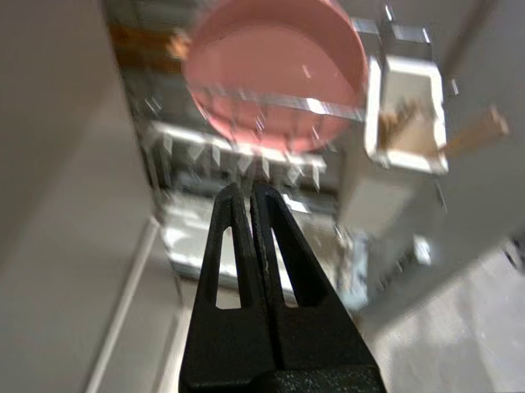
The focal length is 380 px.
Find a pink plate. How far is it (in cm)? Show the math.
Position in the image: (276, 47)
Edges: (184, 75), (366, 75)
Apparent span = 366 − 184 = 182 px
Physical span ≈ 20.2 cm
Depth = focal length × physical span / apparent span = 380 × 20.2 / 182 = 42.2 cm
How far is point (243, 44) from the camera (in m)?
0.426
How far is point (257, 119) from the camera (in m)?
0.480
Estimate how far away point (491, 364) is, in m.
0.777
